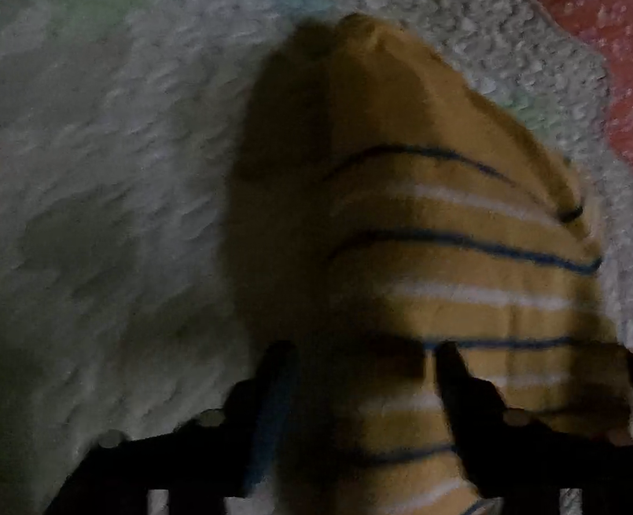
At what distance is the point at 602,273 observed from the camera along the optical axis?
0.843 feet

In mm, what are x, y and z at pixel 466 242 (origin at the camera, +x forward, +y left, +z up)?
(138, -61, 6)

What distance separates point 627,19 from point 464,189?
15.22 inches

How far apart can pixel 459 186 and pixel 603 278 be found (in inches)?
9.31

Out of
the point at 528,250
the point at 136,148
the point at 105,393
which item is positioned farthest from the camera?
the point at 136,148

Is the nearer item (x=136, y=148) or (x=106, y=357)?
(x=106, y=357)

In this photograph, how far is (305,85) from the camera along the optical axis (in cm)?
21.9

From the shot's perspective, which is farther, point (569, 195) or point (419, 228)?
point (569, 195)

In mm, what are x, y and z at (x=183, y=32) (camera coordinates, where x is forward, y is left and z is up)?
(205, 100, 157)

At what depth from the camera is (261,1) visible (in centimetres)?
22.3

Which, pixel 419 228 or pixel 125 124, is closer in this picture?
pixel 419 228

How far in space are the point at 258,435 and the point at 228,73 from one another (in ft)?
0.692

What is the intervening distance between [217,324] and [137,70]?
0.172 meters

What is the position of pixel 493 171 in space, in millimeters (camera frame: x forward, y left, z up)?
(158, -87, 43)

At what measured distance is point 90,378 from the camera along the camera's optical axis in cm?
12.3

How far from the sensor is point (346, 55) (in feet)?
0.625

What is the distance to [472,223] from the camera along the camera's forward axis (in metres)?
0.142

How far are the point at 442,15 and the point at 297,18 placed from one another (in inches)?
5.31

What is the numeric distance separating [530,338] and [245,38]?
0.259 meters

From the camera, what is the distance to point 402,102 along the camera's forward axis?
162 millimetres

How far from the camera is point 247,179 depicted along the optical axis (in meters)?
0.187

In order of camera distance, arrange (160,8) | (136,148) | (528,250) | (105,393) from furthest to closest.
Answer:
(160,8) → (136,148) → (528,250) → (105,393)

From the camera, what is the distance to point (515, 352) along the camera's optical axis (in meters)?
0.144
